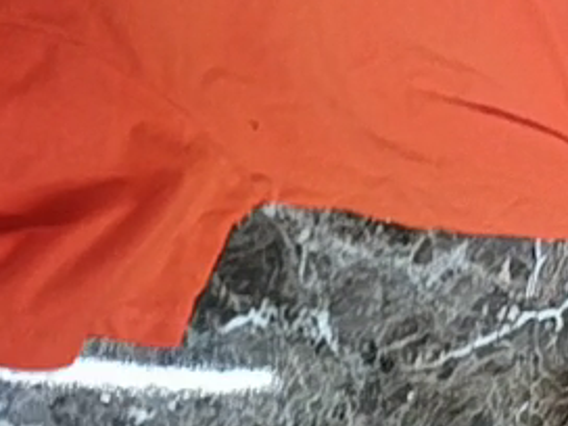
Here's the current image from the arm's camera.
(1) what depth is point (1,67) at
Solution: 255 mm
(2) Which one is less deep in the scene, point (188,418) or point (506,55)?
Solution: point (188,418)
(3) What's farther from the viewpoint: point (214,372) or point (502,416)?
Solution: point (502,416)
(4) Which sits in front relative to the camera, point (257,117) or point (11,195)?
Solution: point (11,195)
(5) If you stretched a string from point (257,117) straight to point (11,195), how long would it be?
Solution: 120 mm
